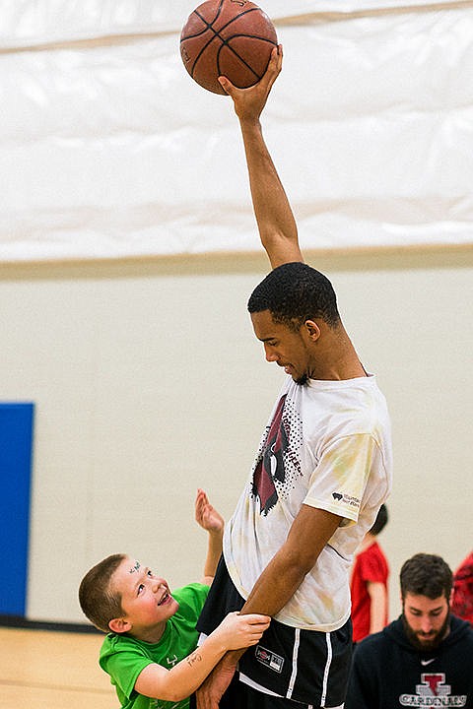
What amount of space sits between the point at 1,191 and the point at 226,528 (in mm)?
5374

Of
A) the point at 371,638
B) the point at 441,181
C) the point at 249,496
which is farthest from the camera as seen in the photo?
the point at 441,181

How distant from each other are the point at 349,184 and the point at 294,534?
465 centimetres

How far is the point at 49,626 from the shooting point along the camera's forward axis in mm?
7043

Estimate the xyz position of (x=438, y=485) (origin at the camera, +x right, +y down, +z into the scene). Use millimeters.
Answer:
(1321, 862, 6332)

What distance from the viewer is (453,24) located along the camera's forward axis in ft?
21.5

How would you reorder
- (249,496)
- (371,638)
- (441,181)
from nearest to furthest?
(249,496) → (371,638) → (441,181)

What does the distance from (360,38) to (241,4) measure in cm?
368

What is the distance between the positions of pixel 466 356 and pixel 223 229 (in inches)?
75.3

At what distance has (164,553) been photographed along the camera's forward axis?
22.5 ft

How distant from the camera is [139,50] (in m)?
7.21

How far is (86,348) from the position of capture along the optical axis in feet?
23.6

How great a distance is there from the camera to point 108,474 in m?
7.05

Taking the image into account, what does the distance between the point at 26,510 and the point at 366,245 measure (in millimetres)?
3143

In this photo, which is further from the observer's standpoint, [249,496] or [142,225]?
[142,225]

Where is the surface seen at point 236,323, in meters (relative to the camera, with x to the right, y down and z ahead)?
(0.00, -0.22, 6.89)

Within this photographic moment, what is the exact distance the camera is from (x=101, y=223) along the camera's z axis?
7.13 meters

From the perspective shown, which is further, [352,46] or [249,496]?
[352,46]

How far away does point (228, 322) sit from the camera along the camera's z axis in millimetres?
6902

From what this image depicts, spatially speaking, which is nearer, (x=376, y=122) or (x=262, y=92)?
(x=262, y=92)

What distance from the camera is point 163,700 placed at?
2.62 metres

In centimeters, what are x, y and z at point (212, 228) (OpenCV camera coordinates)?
(-17, -90, 689)

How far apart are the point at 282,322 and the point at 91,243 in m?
5.06
